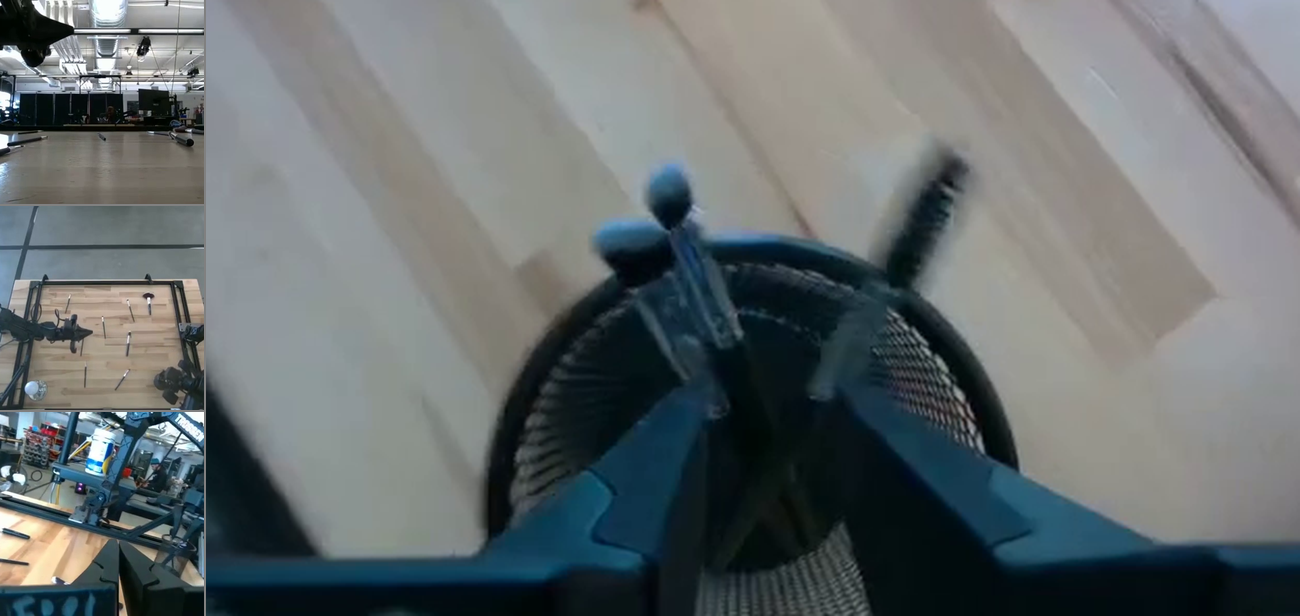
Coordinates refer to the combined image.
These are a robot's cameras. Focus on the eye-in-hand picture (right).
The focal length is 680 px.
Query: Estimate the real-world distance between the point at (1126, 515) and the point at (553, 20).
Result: 0.243 m
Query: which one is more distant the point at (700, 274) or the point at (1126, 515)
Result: the point at (1126, 515)
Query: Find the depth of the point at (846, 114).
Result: 0.223 m
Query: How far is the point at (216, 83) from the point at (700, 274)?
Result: 0.201 m
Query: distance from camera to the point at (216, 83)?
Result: 0.213 m
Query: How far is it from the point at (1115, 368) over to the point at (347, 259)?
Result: 0.248 m
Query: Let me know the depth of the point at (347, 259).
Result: 0.211 m
